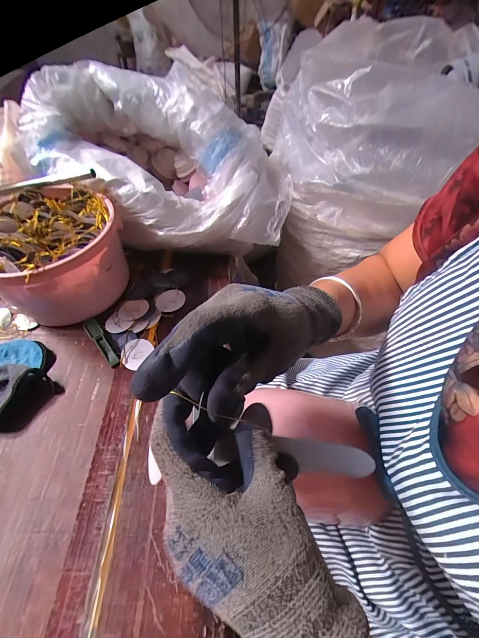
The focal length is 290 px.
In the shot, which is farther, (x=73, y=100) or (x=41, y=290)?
(x=73, y=100)

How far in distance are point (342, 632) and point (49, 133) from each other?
0.731 metres

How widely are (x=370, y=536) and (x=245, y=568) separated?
0.886 feet

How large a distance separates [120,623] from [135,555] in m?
0.051

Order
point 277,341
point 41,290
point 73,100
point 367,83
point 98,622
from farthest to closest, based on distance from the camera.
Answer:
point 73,100 → point 367,83 → point 41,290 → point 98,622 → point 277,341

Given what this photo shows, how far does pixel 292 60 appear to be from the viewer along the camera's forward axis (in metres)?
1.511

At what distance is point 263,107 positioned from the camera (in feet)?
7.038

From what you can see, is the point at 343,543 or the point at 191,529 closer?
the point at 191,529

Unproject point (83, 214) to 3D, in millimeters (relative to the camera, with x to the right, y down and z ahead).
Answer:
(-258, -173, 487)

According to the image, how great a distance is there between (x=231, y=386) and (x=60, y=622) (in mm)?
305

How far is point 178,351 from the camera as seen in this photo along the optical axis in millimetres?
164

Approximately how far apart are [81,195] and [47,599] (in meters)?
0.535

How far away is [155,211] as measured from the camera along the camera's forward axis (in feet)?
1.646

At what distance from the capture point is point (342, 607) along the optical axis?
142 mm

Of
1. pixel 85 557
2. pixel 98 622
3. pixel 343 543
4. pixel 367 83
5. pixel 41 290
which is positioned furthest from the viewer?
pixel 367 83

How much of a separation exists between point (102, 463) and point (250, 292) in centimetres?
31.2

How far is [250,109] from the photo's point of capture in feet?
6.485

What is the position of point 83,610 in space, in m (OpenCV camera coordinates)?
(-0.153, 0.285, 0.287)

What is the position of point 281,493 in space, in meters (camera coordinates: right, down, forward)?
(0.025, 0.103, 0.172)

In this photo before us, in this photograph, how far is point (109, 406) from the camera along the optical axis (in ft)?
1.345

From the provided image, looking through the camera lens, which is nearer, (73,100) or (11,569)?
(11,569)

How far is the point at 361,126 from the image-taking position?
1.578ft

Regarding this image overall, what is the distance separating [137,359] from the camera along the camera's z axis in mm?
452
